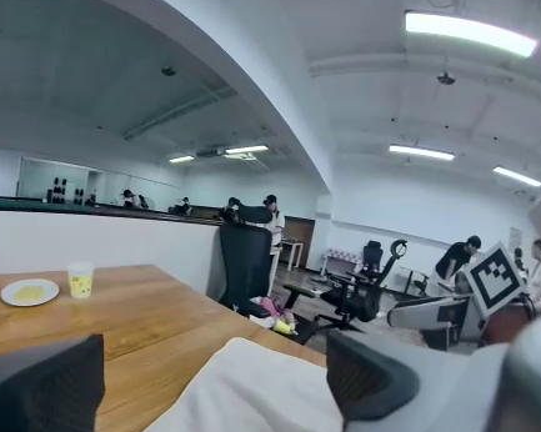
1. Identify whichever of pixel <241, 222> and pixel <186, 152> lies farther from the camera. Reply in plain English.
Pixel <186, 152> is farther.
2. Pixel <347, 124> is how far from the camera? Reply in plain English.
Pixel <347, 124> sits about 3.8 metres away.
3. Estimate depth: pixel <376, 179>. Reply in plain English.
Estimated at 4.6 metres.
4. If I drew a straight line from pixel <347, 124> to pixel <340, 227>, how long would it be? Reply in plain English.
Just about 2.4 metres.
5. So how far away from us is pixel <249, 408> in this picture? Reply in plain English.
Around 0.2 metres.
